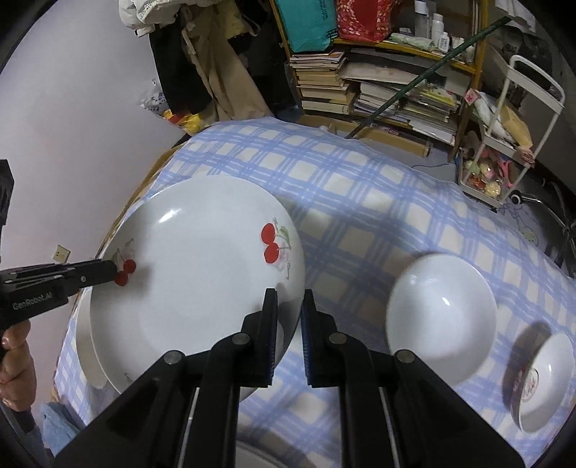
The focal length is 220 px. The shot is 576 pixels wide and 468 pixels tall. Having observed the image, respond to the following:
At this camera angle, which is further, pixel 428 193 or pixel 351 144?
pixel 351 144

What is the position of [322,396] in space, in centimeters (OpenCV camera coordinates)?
(3.2, 14.2, 16.2)

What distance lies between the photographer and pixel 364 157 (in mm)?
270

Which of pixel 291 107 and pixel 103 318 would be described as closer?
pixel 103 318

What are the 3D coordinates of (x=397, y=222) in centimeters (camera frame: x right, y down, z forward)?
(11.5, -1.7, 21.3)

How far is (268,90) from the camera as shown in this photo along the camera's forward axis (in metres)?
0.81

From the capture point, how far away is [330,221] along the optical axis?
0.766ft

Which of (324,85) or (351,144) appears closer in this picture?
(351,144)

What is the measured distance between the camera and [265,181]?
0.919ft

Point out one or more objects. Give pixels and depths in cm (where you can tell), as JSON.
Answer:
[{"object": "plain white bowl", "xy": [443, 317], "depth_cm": 16.3}, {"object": "patterned bowl", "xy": [544, 382]}]

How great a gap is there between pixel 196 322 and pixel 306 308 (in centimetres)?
9.0

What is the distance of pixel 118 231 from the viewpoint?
166 mm

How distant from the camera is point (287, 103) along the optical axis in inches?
34.96

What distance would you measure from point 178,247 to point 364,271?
17.0 centimetres

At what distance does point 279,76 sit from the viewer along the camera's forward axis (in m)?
0.77

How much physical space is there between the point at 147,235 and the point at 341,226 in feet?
0.64

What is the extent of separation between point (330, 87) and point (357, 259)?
766mm

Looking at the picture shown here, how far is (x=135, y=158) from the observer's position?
871 mm
